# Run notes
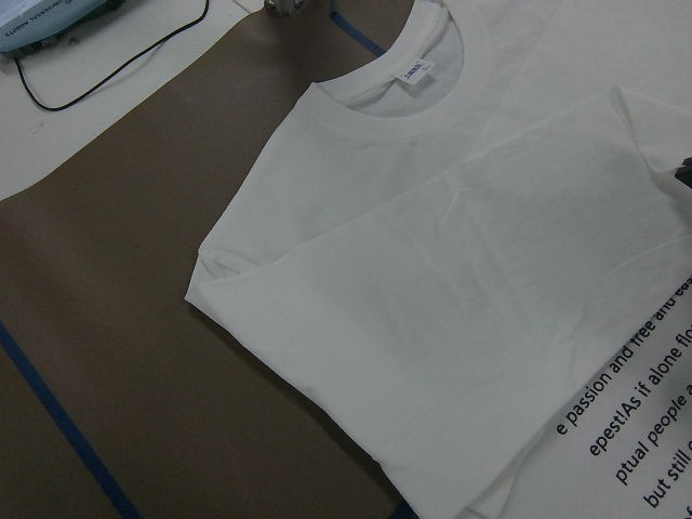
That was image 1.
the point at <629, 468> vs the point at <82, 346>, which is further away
the point at <82, 346>

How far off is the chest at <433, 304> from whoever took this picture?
372 millimeters

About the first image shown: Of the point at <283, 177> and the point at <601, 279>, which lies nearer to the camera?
the point at <601, 279>

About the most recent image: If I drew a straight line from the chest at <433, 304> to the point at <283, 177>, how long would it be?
164 millimeters

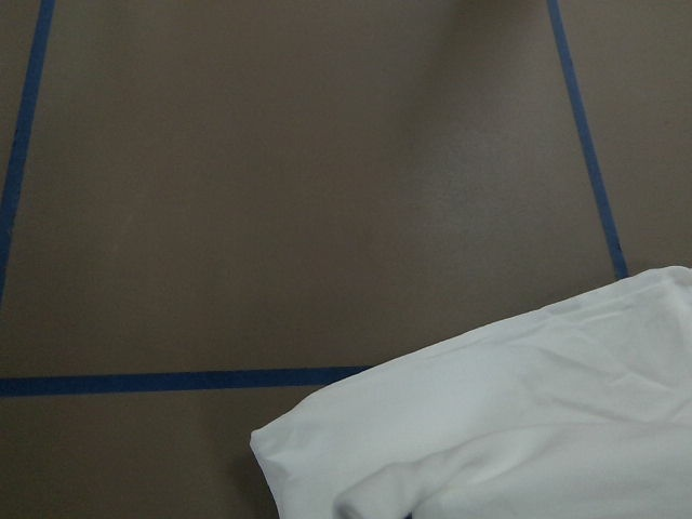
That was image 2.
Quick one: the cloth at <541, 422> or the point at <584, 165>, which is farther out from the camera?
the point at <584, 165>

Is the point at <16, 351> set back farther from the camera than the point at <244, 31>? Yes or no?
no

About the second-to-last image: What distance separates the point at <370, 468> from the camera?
336 millimeters

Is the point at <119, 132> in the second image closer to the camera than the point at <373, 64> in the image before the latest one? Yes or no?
yes

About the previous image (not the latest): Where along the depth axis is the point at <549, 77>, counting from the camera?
440 millimeters

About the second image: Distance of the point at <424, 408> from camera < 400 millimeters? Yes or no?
yes

